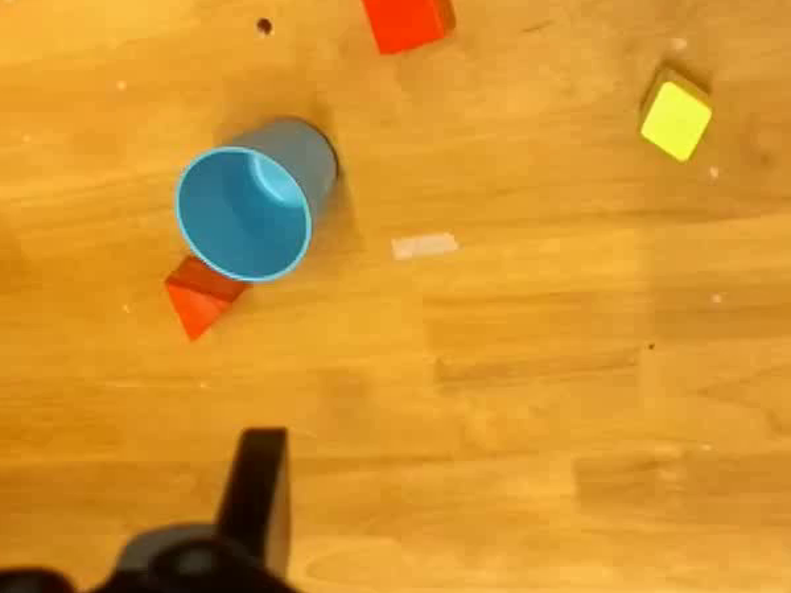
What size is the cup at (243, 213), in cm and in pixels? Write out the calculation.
True size ≈ 9.4 cm
Endpoints: (219, 271), (284, 117)
Apparent size = √((284 − 219)² + (271 − 117)²) = 167 px
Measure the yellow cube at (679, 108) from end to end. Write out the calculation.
True size ≈ 3.2 cm
Endpoints: (661, 146), (692, 84)
Apparent size = √((692 − 661)² + (146 − 84)²) = 69 px
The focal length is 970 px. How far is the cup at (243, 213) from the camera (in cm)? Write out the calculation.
Distance = focal length × true size ÷ apparent size = 970 × 9.4 ÷ 167 = 54.6 cm
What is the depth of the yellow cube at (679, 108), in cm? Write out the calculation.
Distance = focal length × true size ÷ apparent size = 970 × 3.2 ÷ 69 = 45.0 cm
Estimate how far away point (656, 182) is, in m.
0.527
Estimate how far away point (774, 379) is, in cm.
57.0
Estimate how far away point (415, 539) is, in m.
0.715
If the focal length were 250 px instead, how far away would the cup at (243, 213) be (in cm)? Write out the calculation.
Distance = focal length × true size ÷ apparent size = 250 × 9.4 ÷ 167 = 14.1 cm
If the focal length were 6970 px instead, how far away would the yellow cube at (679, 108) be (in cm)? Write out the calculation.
Distance = focal length × true size ÷ apparent size = 6970 × 3.2 ÷ 69 = 323.2 cm
